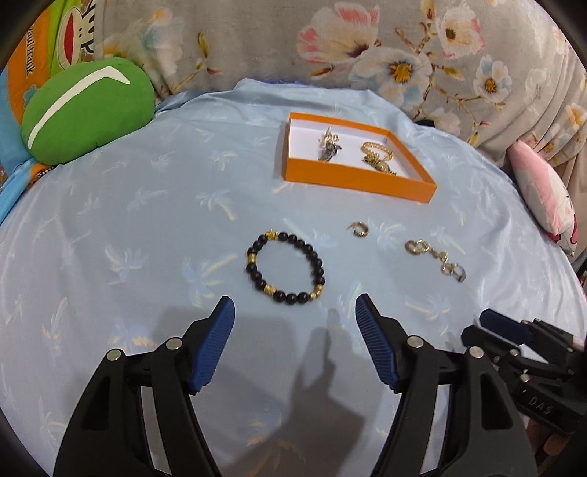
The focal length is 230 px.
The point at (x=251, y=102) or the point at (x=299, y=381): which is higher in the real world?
The point at (x=251, y=102)
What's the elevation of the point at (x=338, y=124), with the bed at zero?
2.2 cm
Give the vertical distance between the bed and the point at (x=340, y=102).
5.5 cm
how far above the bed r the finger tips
2.3 cm
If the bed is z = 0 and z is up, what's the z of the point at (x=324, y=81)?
9.1 cm
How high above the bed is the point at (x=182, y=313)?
0.0 cm
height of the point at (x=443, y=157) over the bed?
2.1 cm
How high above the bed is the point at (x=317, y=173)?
1.5 cm
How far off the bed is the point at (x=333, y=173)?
1.8 cm
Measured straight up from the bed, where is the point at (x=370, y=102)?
7.0 cm
